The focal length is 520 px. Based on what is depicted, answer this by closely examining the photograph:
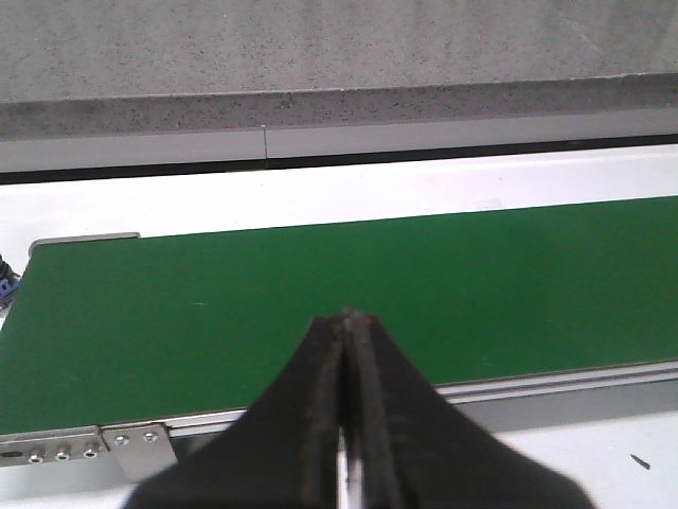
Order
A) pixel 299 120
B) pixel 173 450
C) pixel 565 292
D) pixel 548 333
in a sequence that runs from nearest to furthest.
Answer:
pixel 173 450 → pixel 548 333 → pixel 565 292 → pixel 299 120

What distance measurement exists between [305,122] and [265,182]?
0.08m

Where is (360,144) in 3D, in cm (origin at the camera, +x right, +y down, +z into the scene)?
(2.4, -9.7, 58.8)

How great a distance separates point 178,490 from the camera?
60 millimetres

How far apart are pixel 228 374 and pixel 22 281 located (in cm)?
16.9

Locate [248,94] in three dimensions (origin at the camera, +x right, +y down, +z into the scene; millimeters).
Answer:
(-93, -138, 530)

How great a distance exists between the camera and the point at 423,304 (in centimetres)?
35.5

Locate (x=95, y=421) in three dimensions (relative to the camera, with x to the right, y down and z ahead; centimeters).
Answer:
(-13.5, 10.6, 29.0)

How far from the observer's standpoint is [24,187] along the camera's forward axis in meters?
0.54

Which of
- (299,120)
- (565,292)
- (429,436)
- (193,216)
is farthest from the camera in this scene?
(299,120)

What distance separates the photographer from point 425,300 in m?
0.36

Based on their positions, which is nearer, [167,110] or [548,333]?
[548,333]

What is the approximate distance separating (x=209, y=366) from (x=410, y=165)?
361 millimetres

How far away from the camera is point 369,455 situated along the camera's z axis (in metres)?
0.08

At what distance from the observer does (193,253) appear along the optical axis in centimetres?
38.8

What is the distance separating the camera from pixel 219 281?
14.52 inches

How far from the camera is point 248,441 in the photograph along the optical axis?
2.76 inches

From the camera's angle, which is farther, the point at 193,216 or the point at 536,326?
the point at 193,216

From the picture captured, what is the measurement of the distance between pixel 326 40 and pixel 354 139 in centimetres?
11.1

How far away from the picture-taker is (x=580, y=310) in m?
0.36

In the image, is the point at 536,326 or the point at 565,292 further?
the point at 565,292

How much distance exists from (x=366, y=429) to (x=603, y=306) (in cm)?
33.5

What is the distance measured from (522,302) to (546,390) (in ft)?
0.20
